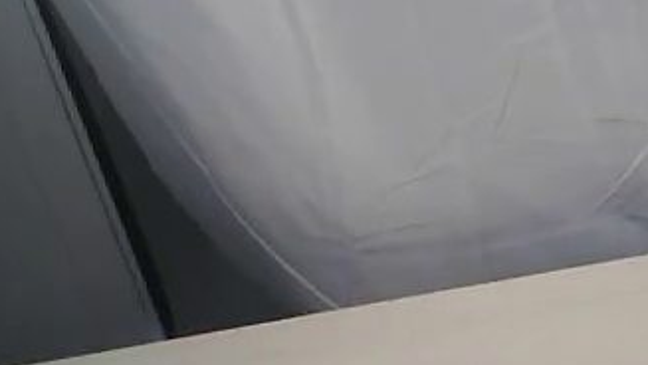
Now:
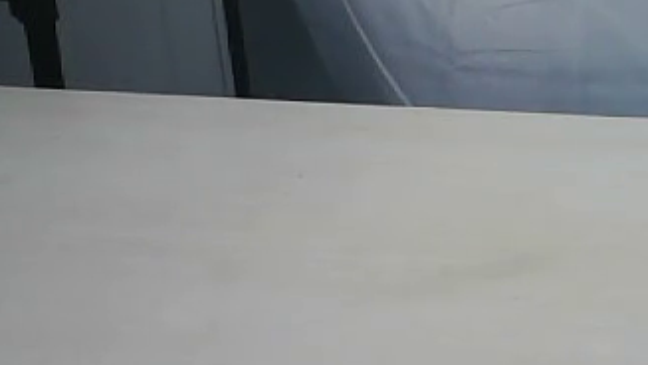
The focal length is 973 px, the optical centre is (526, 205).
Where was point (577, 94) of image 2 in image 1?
[480, 251]
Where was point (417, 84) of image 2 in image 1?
[326, 277]
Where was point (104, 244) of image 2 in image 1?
out of view
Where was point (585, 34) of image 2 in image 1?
[475, 196]
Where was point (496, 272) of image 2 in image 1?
out of view
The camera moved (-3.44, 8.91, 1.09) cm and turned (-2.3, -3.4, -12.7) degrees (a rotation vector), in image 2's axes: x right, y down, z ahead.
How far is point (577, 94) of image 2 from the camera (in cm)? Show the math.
In image 1: (480, 251)
Lens distortion: small
Without the rotation = (480, 251) rotated by (2.3, 3.4, 12.7) degrees = (533, 207)
Shift in y = 207 - 94 = 113 px
Pixels from centre = 207 - 205 = 2 px
Depth = (focal length * move down - pixels from centre * move ahead) / shift = (973 * 8.91 - 2 * 1.09) / 113 = (8669.43 - 2.18) / 113 = 8667.25 / 113 = 76.7 cm
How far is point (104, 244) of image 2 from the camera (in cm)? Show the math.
In image 1: out of view, so can't triangulate
Depth ≈ 52.1 cm
